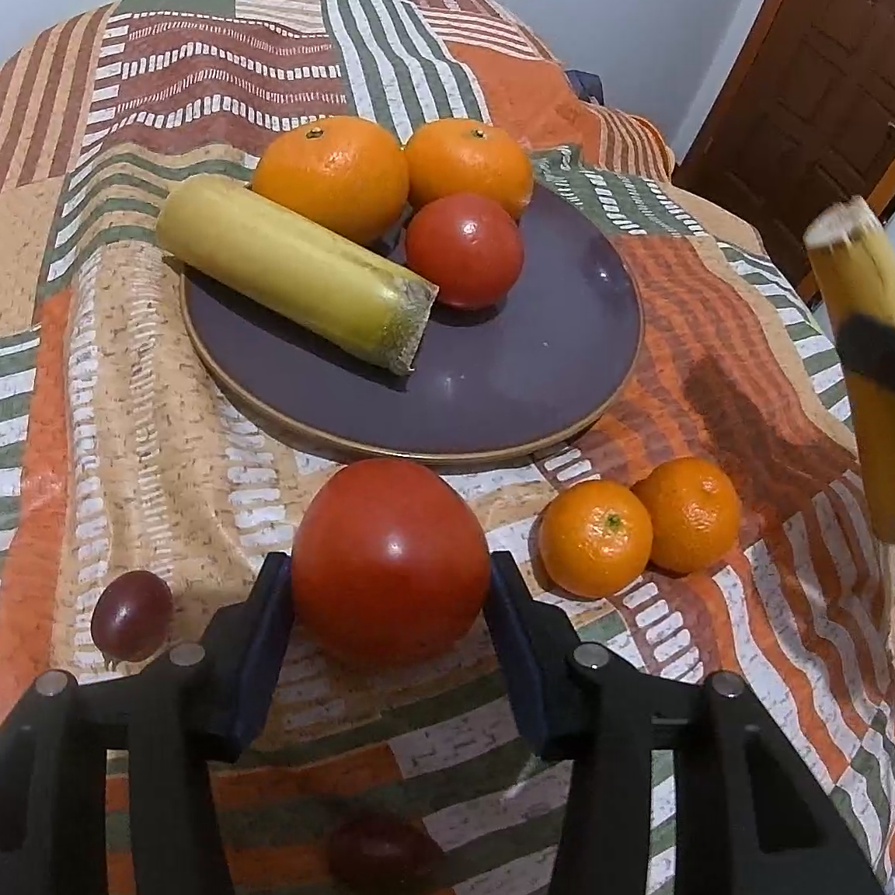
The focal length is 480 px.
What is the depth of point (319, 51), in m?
0.28
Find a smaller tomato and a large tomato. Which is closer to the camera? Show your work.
Smaller tomato: pixel (461, 244), depth ≈ 16.2 cm
Large tomato: pixel (388, 552), depth ≈ 9.3 cm
Compare the depths: 9.3 < 16.2
Closer to the camera: large tomato
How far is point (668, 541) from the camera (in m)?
0.13
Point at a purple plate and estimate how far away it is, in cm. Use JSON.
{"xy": [505, 381], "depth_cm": 17.1}
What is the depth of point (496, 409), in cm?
16.0
